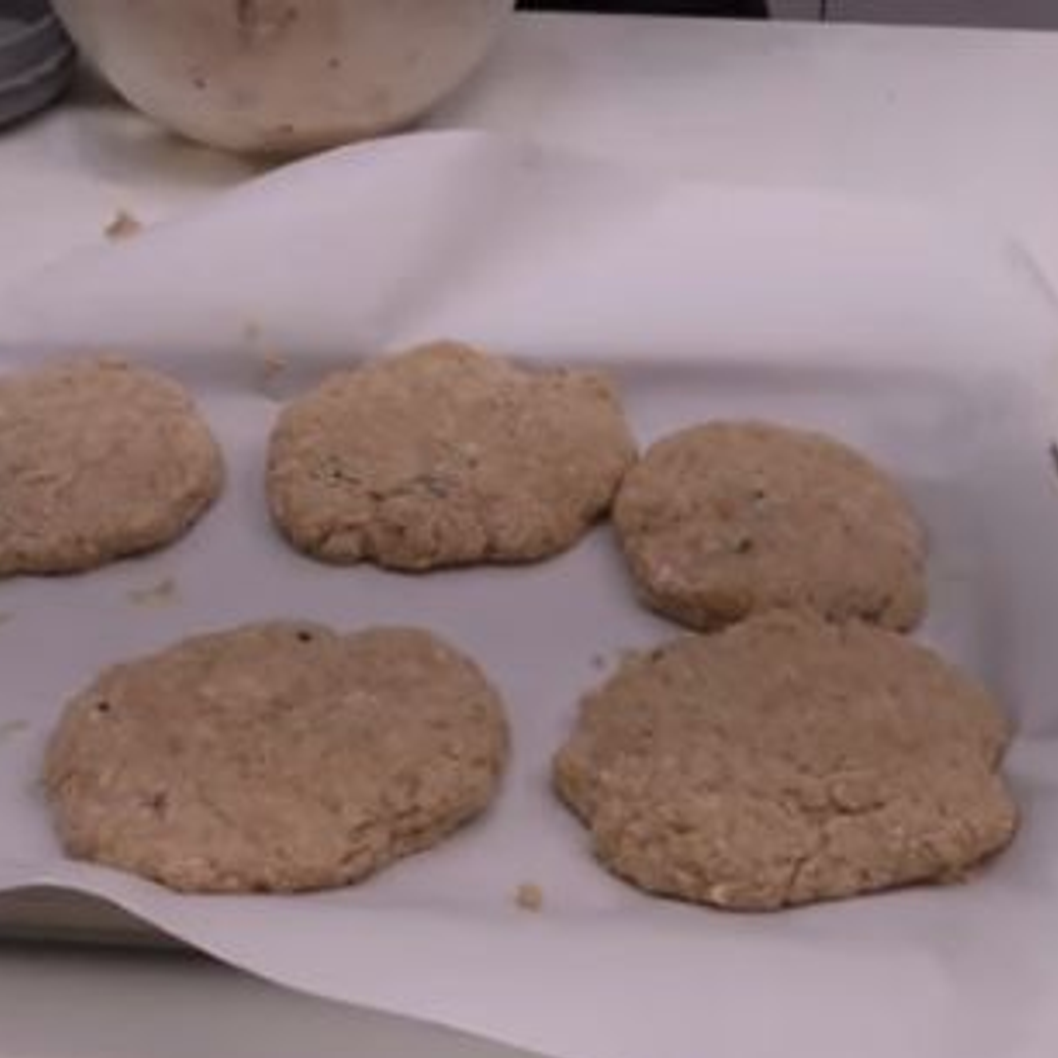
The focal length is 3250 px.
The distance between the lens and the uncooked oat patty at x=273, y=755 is 28 in.
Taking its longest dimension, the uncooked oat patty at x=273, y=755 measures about 4 in.
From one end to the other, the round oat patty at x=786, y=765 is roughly 4 in.
